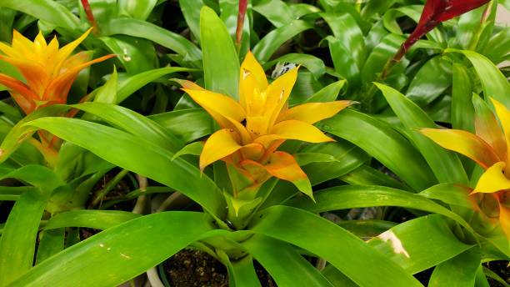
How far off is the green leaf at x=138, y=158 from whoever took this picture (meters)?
0.559 meters

